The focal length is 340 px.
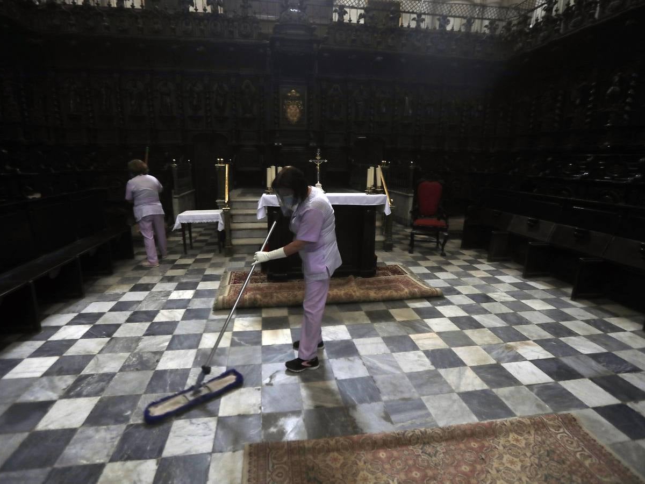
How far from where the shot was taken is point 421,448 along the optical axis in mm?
2366

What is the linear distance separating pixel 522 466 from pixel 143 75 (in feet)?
40.0

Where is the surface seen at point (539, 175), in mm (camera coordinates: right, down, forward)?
(5362, -1656, 8596)

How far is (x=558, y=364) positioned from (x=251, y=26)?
1108cm

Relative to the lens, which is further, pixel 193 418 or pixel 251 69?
pixel 251 69

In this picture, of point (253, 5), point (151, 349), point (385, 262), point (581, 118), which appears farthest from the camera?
point (253, 5)

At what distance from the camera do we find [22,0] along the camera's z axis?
867 cm

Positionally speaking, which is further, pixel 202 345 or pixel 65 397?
pixel 202 345

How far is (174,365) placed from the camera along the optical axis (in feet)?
10.6

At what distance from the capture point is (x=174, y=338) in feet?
12.2

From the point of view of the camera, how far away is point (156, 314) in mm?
4294

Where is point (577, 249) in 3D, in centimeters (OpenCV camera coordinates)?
(391, 12, 537)

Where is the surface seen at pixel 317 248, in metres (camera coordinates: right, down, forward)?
(-0.05, 0.06, 3.04)

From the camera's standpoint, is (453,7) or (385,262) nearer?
(385,262)

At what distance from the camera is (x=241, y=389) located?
293 centimetres

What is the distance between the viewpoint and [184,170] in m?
9.32

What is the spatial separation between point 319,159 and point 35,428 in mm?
5521

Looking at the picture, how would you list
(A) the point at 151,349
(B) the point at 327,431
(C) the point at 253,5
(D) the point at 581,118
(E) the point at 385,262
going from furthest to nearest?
1. (C) the point at 253,5
2. (D) the point at 581,118
3. (E) the point at 385,262
4. (A) the point at 151,349
5. (B) the point at 327,431

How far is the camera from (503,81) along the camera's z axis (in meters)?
11.8

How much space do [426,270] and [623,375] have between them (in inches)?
125

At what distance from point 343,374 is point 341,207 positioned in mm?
2762

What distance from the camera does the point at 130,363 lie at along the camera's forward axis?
128 inches

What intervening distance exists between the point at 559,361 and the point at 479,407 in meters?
1.32
